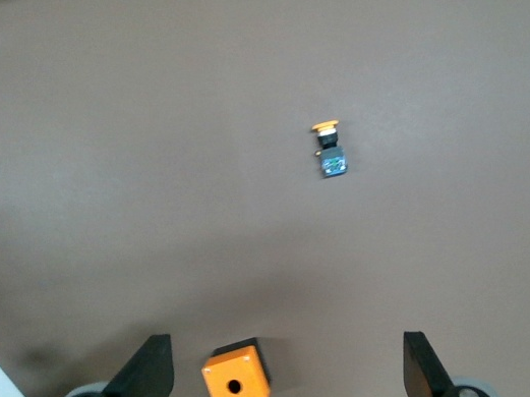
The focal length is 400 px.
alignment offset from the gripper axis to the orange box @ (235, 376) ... 9.7 centimetres left, 23.8 centimetres down
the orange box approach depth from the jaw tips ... 36.7 centimetres
